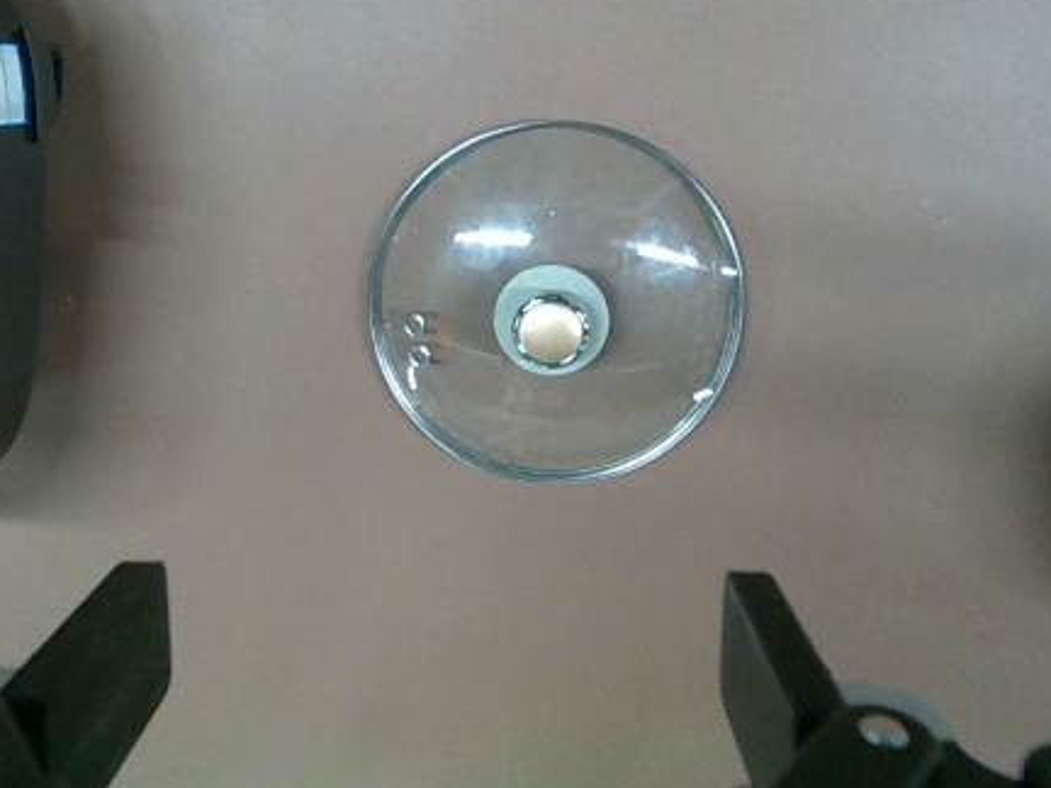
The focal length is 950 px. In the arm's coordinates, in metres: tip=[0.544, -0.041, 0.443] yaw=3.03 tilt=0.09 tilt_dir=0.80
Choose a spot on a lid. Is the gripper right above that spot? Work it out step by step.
Lid: at (555, 278)
Where the gripper would land: (528, 253)
Error right in the image ≈ 0.017 m
Error up in the image ≈ -0.011 m
Image right, in the arm's axes = (cos(yaw), sin(yaw)) = (cos(3.03), sin(3.03)) = (-0.994, 0.111)
Image up, in the arm's axes = (-sin(yaw), cos(yaw)) = (-0.111, -0.994)
Move = error right × image right + error up × image up = 0.017 × (-0.994, 0.111) + (-0.011) × (-0.111, -0.994) = (-0.016, 0.013) m
Target = tip + move = (0.544, -0.041) + (-0.016, 0.013) = (0.528, -0.028) m
Distance to move = √((-0.016)² + 0.013²) = 0.021 m
Lined up (within 0.02 m)? 0.021 ≥ 0.02, so no
